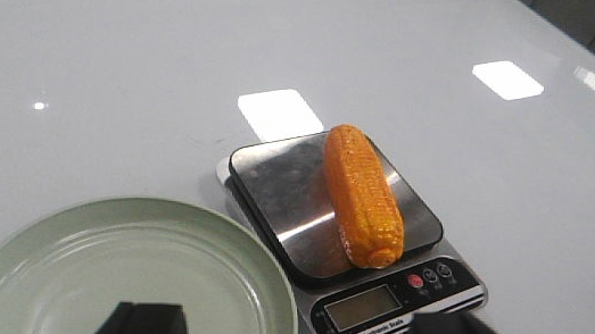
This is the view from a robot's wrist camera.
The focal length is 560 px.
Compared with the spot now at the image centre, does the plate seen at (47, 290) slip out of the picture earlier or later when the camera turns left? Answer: later
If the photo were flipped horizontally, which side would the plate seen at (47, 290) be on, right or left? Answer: right
